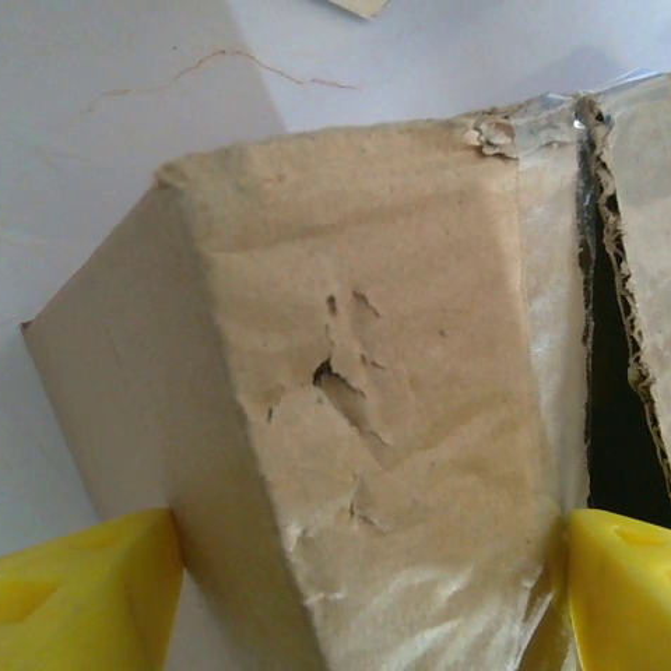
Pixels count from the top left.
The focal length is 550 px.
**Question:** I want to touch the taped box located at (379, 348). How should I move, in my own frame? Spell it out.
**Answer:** Right by zero centimetres, up by four centimetres, back by one centimetre

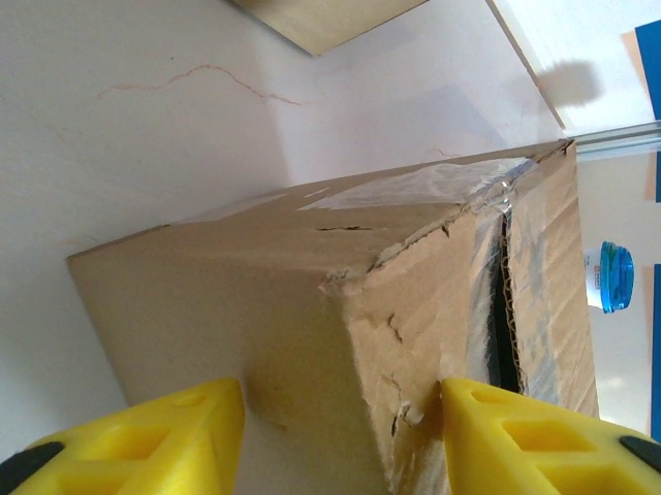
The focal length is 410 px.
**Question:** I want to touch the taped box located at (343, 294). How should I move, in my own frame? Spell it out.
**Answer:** Right by zero centimetres, up by four centimetres, back by one centimetre

